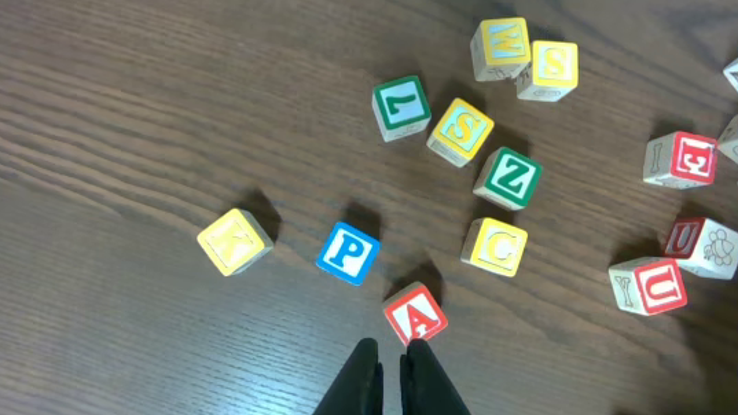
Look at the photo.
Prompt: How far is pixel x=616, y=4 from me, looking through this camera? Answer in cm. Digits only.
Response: 31.9

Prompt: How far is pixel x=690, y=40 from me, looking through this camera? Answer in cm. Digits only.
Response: 31.8

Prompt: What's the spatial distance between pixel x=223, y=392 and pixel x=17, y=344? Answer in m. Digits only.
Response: 0.135

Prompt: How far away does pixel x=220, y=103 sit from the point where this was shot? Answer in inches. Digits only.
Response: 12.2

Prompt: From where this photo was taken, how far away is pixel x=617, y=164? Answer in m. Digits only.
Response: 0.309

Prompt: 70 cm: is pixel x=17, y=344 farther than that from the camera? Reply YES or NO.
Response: NO

